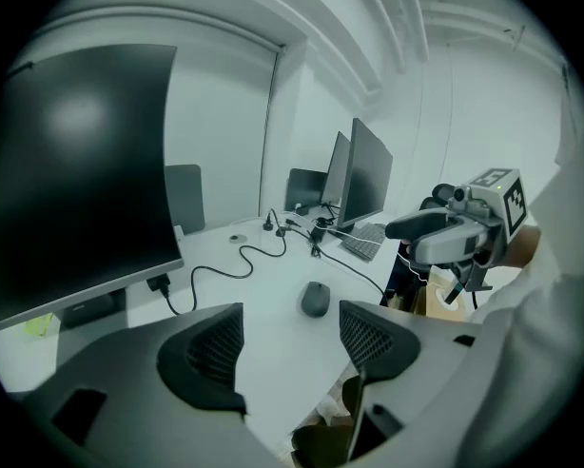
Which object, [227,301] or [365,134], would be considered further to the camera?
[365,134]

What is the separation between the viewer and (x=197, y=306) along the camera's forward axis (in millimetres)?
252

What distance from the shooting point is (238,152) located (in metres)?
0.70

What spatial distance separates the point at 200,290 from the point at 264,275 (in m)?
0.17

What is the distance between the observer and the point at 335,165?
26.59 inches

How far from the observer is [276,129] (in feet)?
2.33

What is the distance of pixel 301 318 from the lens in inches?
10.93

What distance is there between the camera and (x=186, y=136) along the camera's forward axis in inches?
19.04

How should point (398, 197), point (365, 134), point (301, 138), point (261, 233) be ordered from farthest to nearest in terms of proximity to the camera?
point (398, 197)
point (301, 138)
point (261, 233)
point (365, 134)

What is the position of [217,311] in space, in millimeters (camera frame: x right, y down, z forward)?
(-41, 43, 69)

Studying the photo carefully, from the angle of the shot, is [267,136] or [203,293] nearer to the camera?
[203,293]

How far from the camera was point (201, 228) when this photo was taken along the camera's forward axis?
0.48m

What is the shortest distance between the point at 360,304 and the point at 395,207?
1.57 m

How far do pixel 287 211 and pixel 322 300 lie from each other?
0.59 m

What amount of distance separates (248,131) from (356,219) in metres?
0.72

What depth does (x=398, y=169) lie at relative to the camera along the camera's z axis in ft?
3.73

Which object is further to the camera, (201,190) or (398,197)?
(398,197)

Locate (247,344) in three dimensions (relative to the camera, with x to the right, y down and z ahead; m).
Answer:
(-0.079, 0.196, 0.211)

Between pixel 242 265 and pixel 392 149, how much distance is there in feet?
5.27

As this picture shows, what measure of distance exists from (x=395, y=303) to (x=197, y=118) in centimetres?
199.3

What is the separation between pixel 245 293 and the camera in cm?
31.2

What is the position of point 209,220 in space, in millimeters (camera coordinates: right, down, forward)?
(-464, -78, 746)

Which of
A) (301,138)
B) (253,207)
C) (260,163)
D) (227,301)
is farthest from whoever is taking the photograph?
(253,207)
